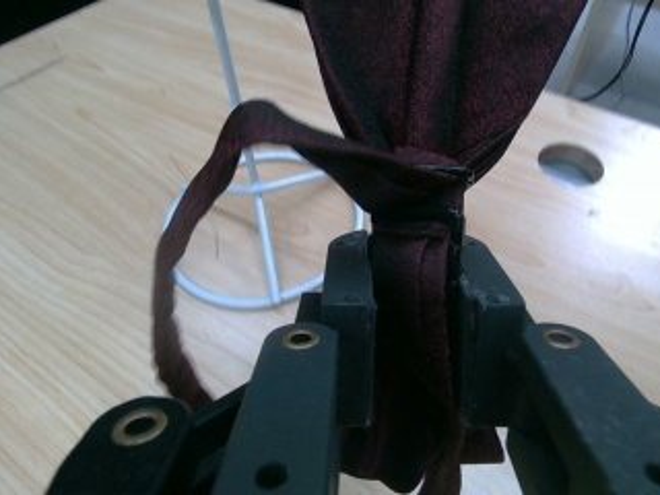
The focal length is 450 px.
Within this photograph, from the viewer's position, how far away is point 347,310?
0.074m

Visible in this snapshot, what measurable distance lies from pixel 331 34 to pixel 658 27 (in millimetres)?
2197

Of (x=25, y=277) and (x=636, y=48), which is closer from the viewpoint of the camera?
(x=25, y=277)

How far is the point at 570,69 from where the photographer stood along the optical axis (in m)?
1.386

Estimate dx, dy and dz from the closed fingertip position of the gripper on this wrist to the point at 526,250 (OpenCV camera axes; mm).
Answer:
(110, -4, 172)

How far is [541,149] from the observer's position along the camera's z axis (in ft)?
1.124

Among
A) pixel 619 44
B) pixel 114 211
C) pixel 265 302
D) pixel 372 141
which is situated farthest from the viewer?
pixel 619 44

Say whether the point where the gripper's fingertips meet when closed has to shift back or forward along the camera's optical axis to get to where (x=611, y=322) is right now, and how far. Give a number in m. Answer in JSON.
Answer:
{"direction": "forward", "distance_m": 0.136}

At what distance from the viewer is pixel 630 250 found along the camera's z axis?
10.87 inches

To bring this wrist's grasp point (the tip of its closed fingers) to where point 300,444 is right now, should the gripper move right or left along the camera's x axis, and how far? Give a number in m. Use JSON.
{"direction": "left", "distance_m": 0.022}

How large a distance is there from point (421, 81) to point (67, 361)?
0.261 meters

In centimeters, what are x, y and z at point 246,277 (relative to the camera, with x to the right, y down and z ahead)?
(-5.2, 1.9, 28.8)

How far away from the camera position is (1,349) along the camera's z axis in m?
0.272

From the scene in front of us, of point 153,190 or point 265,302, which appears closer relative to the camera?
point 265,302

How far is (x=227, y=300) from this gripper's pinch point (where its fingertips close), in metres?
0.185

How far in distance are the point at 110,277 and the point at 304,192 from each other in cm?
13.8

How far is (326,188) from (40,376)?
20.6 centimetres

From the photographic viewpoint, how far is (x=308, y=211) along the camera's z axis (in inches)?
12.46

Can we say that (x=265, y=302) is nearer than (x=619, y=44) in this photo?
Yes

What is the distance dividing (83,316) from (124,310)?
0.024 metres

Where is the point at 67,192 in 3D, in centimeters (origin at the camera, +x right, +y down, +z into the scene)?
(-19.4, -4.1, 34.8)

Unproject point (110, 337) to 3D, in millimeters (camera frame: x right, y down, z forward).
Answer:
(-126, 52, 270)

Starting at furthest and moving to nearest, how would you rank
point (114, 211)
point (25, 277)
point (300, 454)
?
point (114, 211), point (25, 277), point (300, 454)

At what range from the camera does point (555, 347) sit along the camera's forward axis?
0.066 m

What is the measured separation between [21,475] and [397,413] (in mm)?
226

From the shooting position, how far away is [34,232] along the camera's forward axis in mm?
326

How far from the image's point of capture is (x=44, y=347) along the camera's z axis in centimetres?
27.0
